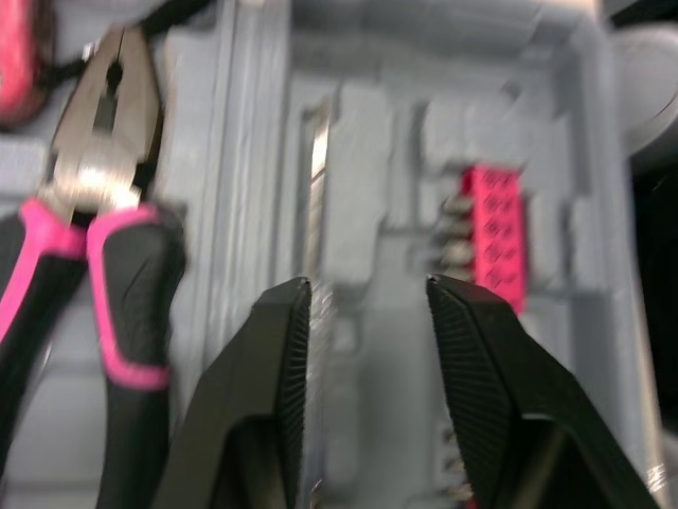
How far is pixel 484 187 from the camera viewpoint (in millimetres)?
128

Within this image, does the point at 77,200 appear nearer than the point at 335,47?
Yes

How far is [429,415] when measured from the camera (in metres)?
0.120

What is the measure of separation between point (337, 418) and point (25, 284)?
0.284ft

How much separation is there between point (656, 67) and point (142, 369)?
292 millimetres

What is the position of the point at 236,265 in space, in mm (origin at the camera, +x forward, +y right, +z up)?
(111, -26, -3)

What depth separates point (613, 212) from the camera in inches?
5.13

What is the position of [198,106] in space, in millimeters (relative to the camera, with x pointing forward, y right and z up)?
(121, -39, 43)

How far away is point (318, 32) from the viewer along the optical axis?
0.460 ft

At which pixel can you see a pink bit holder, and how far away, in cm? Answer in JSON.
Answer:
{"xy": [486, 233], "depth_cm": 12.5}

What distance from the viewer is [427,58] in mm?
145

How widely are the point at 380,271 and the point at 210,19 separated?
0.095 metres

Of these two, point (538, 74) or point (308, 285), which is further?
point (538, 74)

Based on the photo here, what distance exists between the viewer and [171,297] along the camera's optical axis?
10.8 centimetres

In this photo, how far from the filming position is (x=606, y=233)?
5.13 inches

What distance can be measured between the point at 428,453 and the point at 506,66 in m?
0.132

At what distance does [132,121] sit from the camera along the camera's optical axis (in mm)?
116

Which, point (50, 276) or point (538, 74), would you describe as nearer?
point (50, 276)
